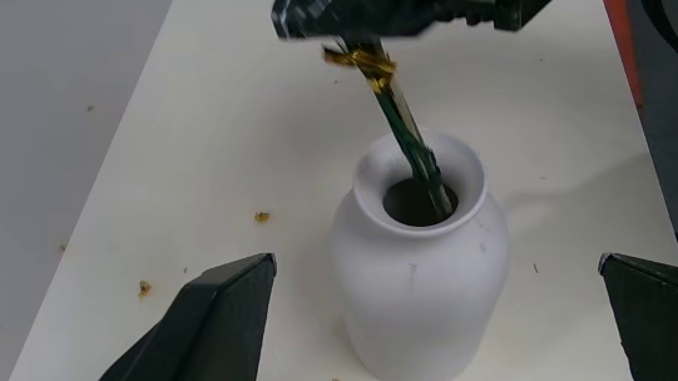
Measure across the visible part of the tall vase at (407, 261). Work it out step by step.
True size ~ 6.6 cm
Edges: (332, 261), (508, 261)
Size in pixels = 508 - 332 = 176 px
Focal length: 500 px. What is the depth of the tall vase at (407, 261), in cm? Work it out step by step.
Depth = focal length * true size / size in pixels = 500 * 6.6 / 176 = 18.8 cm
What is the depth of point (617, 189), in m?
0.316
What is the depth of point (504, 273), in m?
0.191
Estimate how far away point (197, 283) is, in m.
0.078
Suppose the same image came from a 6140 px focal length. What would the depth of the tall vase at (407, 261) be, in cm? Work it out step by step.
Depth = focal length * true size / size in pixels = 6140 * 6.6 / 176 = 230.2 cm
